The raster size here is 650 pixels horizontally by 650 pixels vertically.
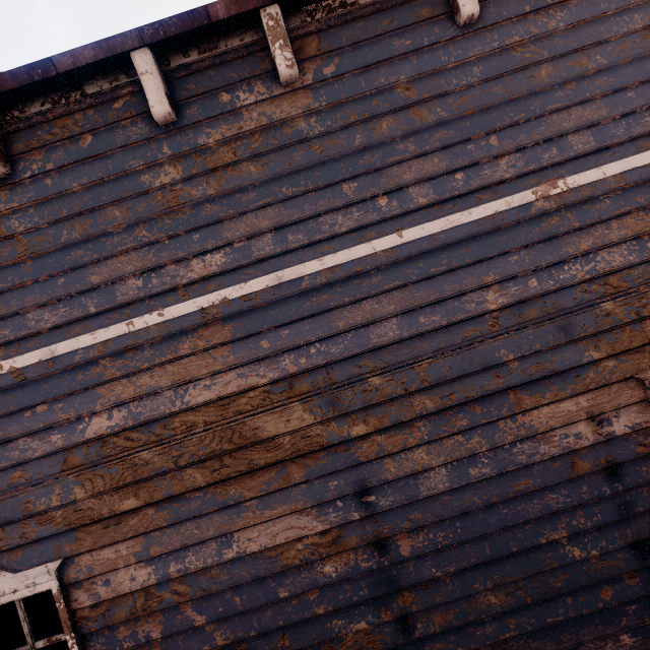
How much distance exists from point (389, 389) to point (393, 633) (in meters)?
1.99

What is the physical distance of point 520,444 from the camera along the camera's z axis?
2.68m

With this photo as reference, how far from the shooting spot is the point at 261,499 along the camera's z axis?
2.70 meters

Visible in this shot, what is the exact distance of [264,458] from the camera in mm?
2695

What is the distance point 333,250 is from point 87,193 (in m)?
2.15

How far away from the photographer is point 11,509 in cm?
271

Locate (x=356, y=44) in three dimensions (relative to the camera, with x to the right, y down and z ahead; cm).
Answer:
(27, -238, 275)

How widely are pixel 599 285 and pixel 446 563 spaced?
2.62m

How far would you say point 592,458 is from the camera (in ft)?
8.75

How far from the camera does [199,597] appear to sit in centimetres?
269

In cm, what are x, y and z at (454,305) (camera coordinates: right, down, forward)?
(108, -16, 271)

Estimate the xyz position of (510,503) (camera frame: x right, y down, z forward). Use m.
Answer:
(1.53, 1.47, 2.68)

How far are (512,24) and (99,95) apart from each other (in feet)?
11.6

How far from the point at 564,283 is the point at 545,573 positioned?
238 centimetres

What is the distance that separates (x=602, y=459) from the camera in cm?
266

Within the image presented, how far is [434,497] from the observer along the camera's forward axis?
2.69m

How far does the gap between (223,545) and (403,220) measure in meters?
3.09

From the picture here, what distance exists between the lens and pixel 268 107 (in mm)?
2754
